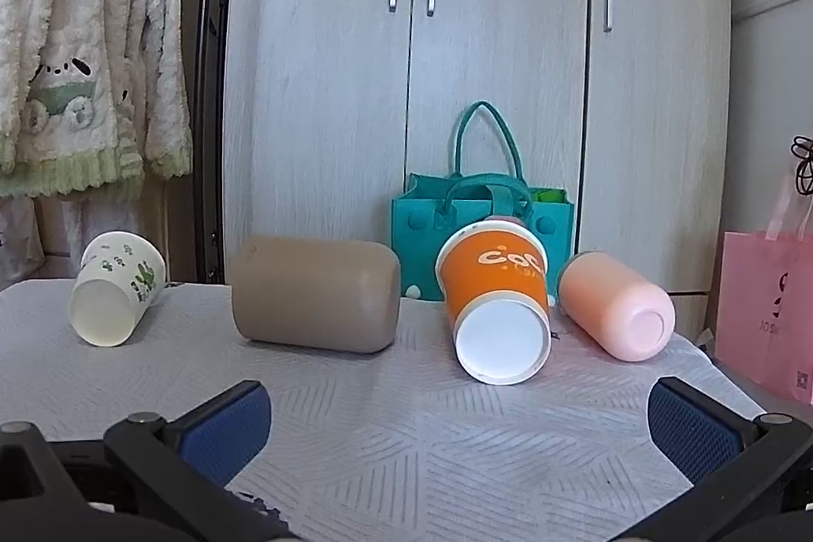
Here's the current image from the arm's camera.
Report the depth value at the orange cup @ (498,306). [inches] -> About 13.7 inches
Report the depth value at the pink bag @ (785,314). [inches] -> About 33.6 inches
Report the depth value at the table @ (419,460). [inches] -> About 10.5 inches
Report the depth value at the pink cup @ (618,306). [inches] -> About 15.4 inches
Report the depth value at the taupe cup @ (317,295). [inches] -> About 14.4 inches
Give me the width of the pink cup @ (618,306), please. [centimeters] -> About 5.8 centimeters
